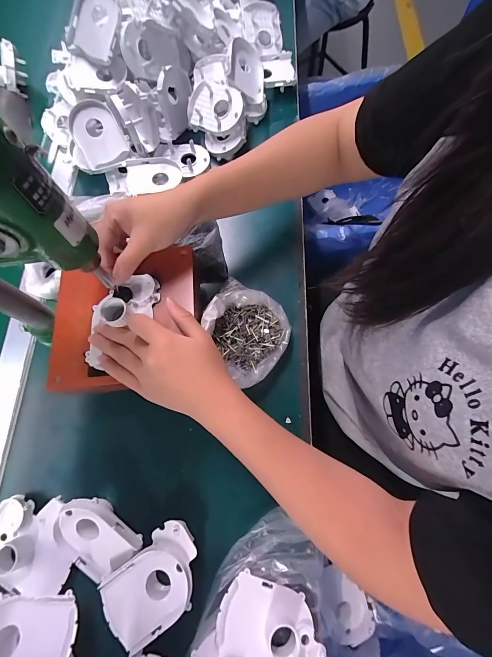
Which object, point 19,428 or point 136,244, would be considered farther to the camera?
point 19,428

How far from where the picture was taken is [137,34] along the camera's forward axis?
0.421 meters

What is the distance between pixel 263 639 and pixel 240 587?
0.142 feet

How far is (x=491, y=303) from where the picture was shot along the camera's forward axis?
21.5cm

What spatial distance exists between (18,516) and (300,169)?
18.88 inches

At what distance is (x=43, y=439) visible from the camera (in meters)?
0.375

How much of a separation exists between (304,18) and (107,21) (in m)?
0.724

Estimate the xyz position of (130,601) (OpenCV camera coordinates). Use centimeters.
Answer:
(-10.7, 25.3, 28.9)

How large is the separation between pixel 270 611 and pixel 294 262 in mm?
382

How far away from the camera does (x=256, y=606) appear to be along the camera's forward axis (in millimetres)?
289

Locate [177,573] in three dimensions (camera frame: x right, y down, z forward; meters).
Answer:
(-0.065, 0.230, 0.292)

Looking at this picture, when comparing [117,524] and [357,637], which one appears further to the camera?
[357,637]

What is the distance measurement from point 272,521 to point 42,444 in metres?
0.282

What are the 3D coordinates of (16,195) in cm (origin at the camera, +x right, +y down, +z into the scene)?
(-12.8, -7.4, 17.3)

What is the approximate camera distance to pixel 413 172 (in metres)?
0.287

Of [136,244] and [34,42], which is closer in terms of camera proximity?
[136,244]

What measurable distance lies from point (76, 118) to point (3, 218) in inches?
13.42

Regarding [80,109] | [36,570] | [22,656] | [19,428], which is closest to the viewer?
[22,656]

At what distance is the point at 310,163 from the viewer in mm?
348

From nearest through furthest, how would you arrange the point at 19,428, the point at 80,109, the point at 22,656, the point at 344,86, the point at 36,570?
1. the point at 22,656
2. the point at 36,570
3. the point at 19,428
4. the point at 80,109
5. the point at 344,86

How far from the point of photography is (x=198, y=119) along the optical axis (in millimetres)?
461

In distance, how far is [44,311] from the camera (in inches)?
13.52

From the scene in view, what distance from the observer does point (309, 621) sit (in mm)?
287
